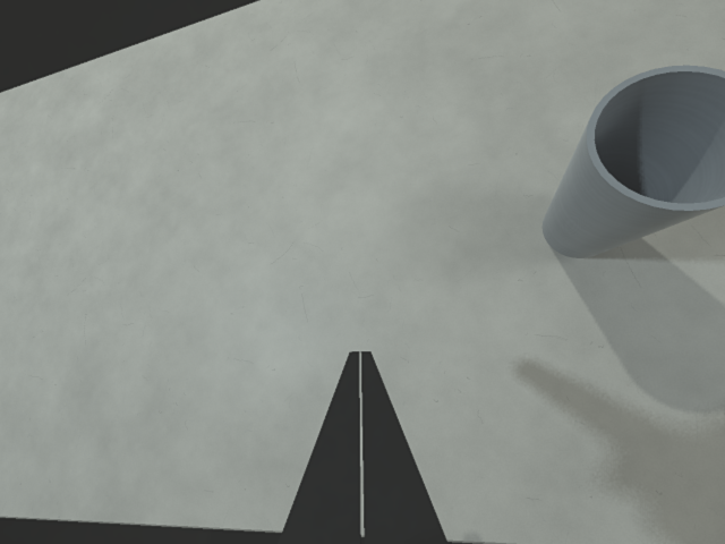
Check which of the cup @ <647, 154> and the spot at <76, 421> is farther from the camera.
The spot at <76, 421>.
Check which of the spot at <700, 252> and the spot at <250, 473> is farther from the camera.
The spot at <250, 473>.
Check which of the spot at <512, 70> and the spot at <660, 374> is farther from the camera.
The spot at <512, 70>.
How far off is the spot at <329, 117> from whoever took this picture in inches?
Around 12 inches.
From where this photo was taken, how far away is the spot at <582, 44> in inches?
Around 10 inches.
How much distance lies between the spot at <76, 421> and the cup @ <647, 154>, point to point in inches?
Around 20 inches.
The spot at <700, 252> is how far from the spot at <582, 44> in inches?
Around 7 inches.
